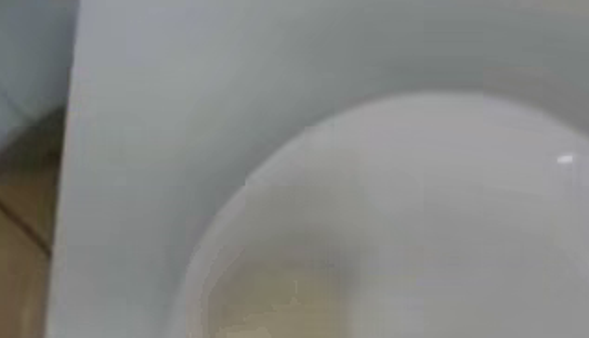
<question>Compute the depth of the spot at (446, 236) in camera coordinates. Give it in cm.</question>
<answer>34.4 cm</answer>
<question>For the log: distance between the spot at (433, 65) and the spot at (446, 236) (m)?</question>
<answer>0.099 m</answer>
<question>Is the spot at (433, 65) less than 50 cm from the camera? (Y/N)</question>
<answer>Y</answer>
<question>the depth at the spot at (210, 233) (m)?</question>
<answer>0.315 m</answer>
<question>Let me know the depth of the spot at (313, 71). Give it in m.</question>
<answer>0.351 m</answer>
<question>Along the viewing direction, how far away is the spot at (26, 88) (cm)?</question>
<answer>82.6 cm</answer>
